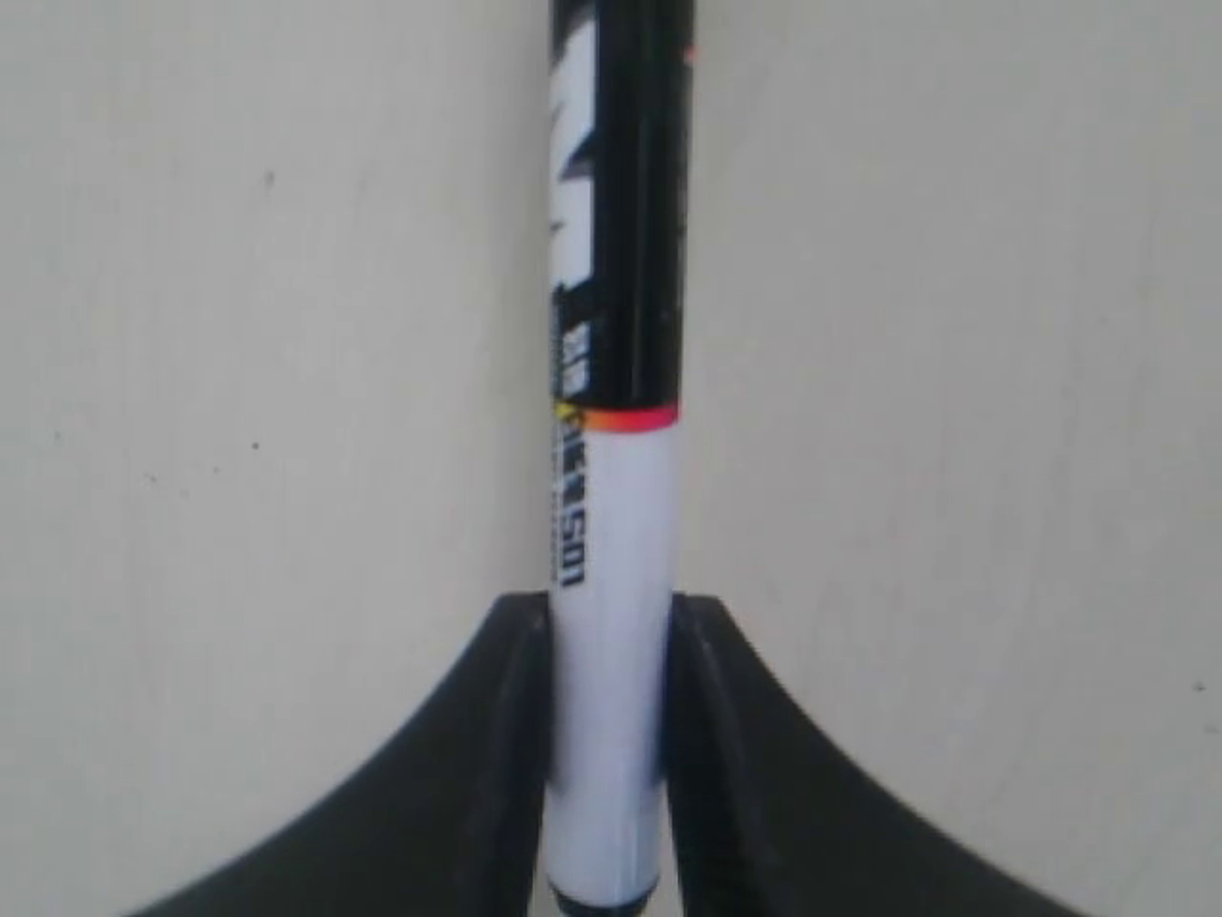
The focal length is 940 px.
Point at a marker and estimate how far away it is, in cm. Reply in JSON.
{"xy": [621, 52], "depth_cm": 8.8}
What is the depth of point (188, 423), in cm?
16.7
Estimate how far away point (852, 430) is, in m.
0.125
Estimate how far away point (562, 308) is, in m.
0.097
